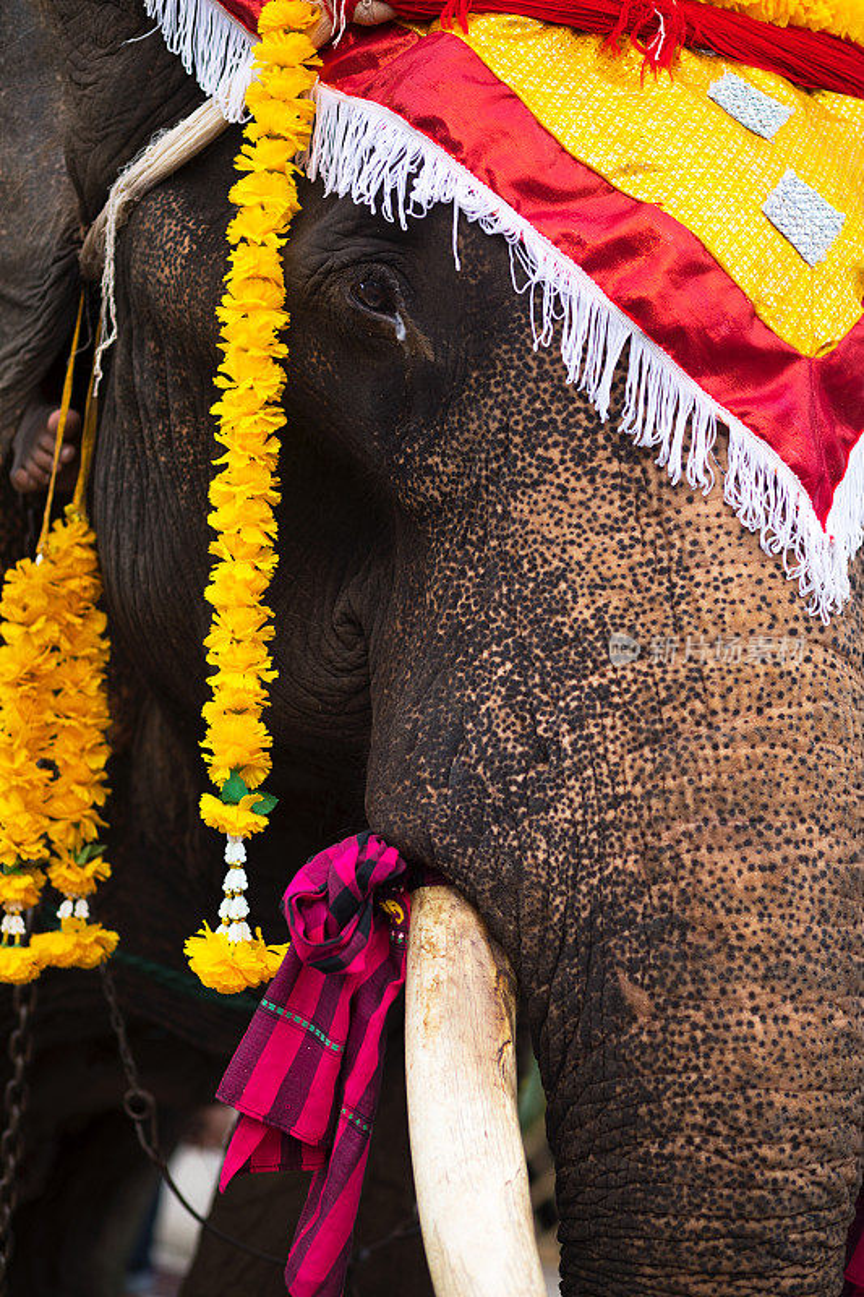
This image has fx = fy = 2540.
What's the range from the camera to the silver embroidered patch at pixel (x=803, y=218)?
The camera is 2.4 m from the silver embroidered patch at pixel (x=803, y=218).
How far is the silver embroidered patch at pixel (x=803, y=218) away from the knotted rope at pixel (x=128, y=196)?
Approximately 0.8 m.
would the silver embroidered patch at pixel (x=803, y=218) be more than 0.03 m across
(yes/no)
yes
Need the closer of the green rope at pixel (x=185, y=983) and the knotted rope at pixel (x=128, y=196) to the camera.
The knotted rope is in front.
